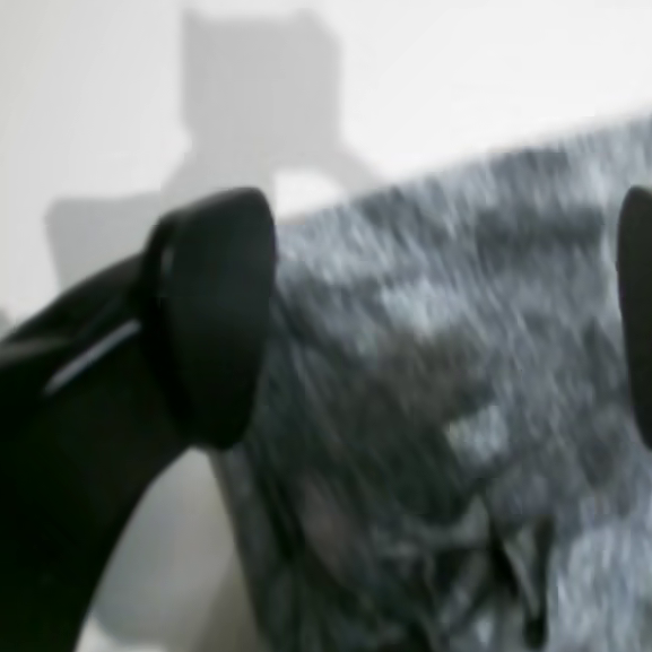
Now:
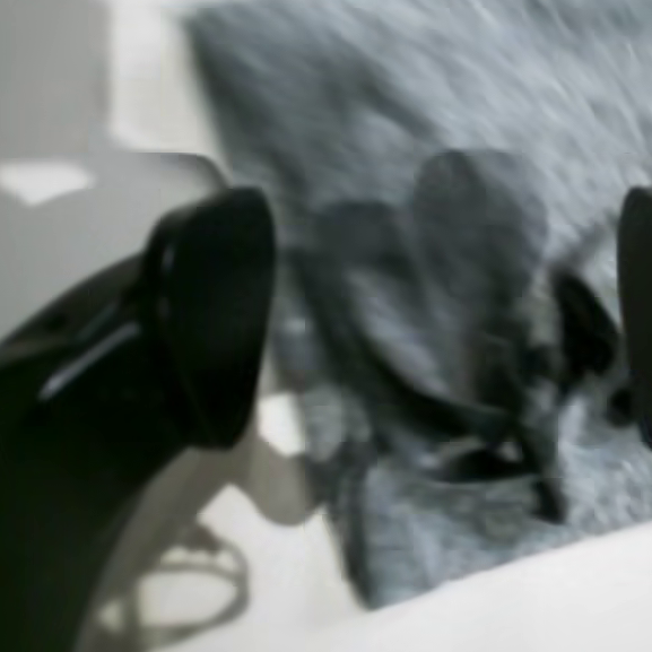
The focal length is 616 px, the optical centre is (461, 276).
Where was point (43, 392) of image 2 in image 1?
on the gripper
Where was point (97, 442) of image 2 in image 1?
on the gripper
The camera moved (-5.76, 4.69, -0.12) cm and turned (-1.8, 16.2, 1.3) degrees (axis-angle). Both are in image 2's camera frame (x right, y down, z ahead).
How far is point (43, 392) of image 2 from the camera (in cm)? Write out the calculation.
Match in image 1: it moves with the camera, so can't triangulate
Estimated depth: about 6.3 cm
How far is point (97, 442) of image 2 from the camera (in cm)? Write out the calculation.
Match in image 1: it moves with the camera, so can't triangulate
Estimated depth: about 7.1 cm
